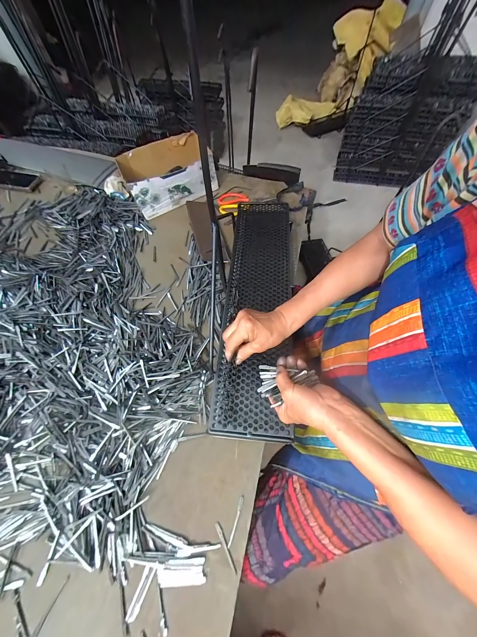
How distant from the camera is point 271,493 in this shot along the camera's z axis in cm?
40.6

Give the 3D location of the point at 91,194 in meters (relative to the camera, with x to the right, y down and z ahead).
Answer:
(-0.531, -0.449, 0.791)

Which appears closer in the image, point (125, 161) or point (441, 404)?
point (441, 404)

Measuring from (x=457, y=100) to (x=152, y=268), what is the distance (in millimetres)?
1612

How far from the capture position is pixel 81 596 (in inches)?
12.98

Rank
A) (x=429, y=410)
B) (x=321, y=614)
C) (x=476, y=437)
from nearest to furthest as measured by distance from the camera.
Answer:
(x=476, y=437), (x=429, y=410), (x=321, y=614)

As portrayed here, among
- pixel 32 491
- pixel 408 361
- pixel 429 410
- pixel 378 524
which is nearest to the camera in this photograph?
pixel 429 410

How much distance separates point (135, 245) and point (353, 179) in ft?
4.92

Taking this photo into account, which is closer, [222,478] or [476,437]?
[476,437]

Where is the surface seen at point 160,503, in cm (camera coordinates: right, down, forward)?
(-13.4, 31.9, 37.7)

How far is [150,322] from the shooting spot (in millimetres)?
537

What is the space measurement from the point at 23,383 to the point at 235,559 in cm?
52.5

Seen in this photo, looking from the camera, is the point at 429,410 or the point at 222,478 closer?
the point at 429,410

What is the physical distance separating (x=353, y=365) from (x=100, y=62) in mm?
2013

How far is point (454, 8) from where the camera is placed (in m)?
0.84

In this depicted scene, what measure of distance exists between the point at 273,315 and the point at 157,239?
51.6cm

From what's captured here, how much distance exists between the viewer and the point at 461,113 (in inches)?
41.47

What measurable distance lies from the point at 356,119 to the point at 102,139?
1.38m

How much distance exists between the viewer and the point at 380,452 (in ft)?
0.84

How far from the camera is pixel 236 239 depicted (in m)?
0.58

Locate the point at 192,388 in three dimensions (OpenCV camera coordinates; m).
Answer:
(-0.096, 0.144, 0.453)

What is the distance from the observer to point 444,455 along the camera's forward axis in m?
0.19

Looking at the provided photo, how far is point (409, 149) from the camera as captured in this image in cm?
124.5
